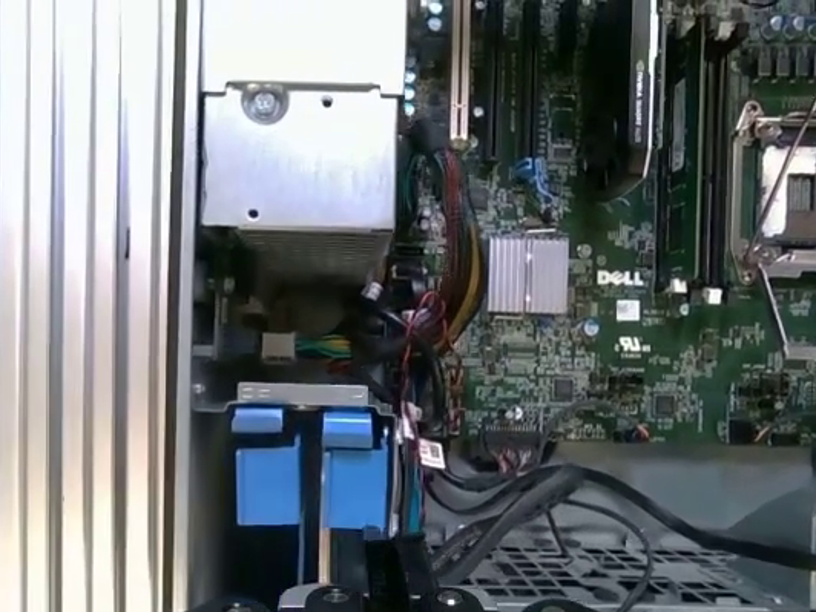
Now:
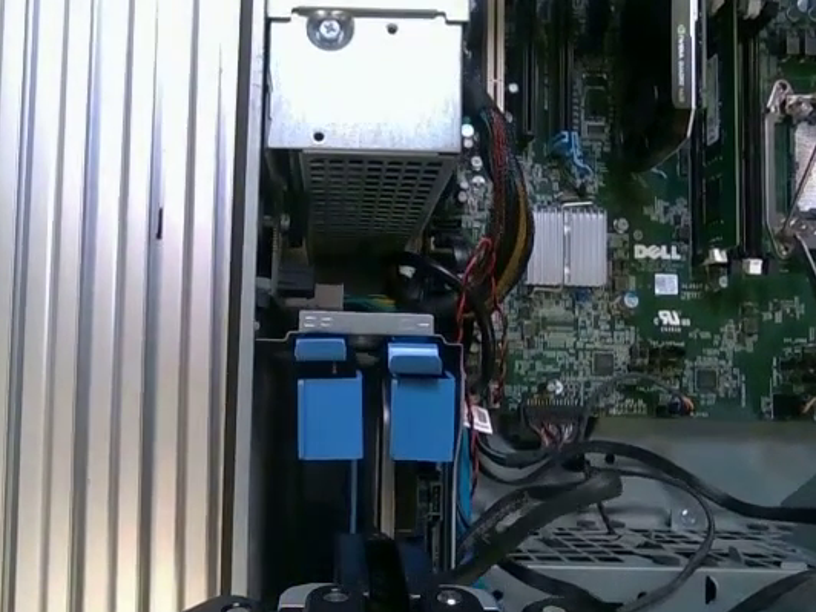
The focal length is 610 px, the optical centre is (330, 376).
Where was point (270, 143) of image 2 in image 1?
[204, 221]
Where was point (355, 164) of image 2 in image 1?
[292, 235]
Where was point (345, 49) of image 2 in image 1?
[280, 123]
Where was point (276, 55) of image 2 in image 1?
[210, 130]
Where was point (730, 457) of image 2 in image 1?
[686, 479]
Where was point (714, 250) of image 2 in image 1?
[674, 280]
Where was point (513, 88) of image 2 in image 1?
[478, 111]
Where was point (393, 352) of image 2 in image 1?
[326, 425]
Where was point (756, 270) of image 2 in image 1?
[716, 300]
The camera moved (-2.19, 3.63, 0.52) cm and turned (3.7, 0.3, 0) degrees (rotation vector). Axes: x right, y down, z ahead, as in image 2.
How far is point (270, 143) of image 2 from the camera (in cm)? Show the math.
Same point in image 1: (204, 221)
Lens distortion: small
With the camera's turn undone = (204, 221) rotated by (-3.7, -0.3, 0) degrees = (202, 262)
Disparity in y = 262 − 143 = 119 px
Pixels from centre = 262 − 376 = -114 px
Depth = (focal length × move down − pixels from centre × move ahead) / disparity = (610 × 3.63 − (-114) × 0.52) / 119 = (2214.3 − (-59.28)) / 119 = 2273.58 / 119 = 19.1 cm
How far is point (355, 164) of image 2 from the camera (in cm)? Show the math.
Same point in image 1: (292, 235)
Lens distortion: small
With the camera's turn undone = (292, 235) rotated by (-3.7, -0.3, 0) degrees = (289, 276)
Disparity in y = 276 − 164 = 112 px
Pixels from centre = 276 − 376 = -100 px
Depth = (focal length × move down − pixels from centre × move ahead) / disparity = (610 × 3.63 − (-100) × 0.52) / 112 = (2214.3 − (-52)) / 112 = 2266.3 / 112 = 20.2 cm
